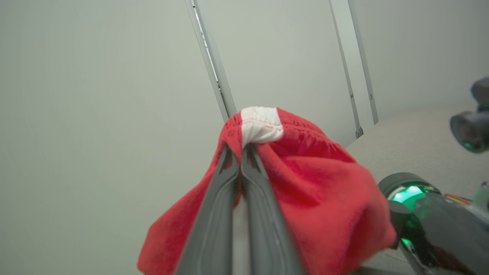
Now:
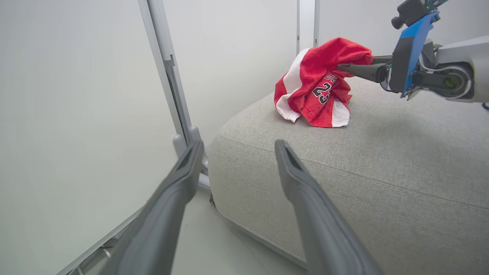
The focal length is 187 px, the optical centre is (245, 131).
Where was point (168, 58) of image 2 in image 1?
hidden
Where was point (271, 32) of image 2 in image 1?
[323, 100]
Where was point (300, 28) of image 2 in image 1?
[352, 87]
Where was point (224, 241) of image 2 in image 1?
out of view
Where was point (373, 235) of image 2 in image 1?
out of view
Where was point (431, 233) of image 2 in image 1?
out of view
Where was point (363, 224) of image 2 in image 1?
out of view
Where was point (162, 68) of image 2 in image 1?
hidden
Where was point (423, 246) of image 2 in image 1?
out of view
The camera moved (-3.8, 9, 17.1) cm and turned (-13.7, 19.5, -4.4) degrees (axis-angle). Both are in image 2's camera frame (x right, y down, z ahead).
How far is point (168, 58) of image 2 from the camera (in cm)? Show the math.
In image 1: hidden, so can't triangulate
Estimated depth ≈ 57.8 cm
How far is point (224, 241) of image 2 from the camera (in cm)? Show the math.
In image 1: out of view, so can't triangulate
Estimated depth ≈ 54.1 cm
